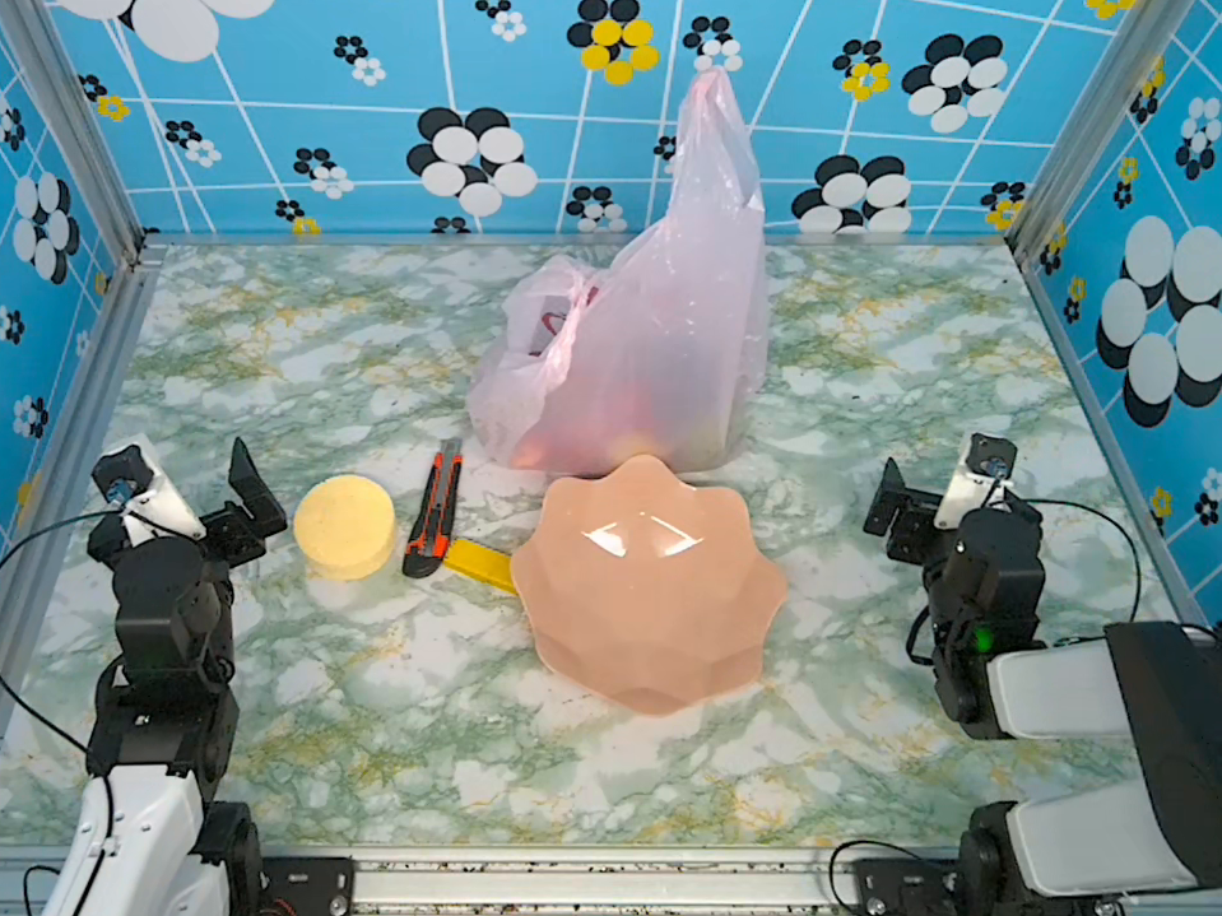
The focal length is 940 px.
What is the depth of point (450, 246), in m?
1.229
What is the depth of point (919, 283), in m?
1.189
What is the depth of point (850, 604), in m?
0.923
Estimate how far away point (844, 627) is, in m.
0.905
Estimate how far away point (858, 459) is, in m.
1.026
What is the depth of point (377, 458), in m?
1.023
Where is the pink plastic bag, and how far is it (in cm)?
(645, 353), 90.1 cm
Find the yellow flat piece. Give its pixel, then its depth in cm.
(473, 561), 93.8 cm
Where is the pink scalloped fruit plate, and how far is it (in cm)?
(642, 586), 92.7 cm
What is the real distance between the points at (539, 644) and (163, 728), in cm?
35.9
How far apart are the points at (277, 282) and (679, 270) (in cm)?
55.7
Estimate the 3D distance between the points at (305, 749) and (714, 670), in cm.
37.4
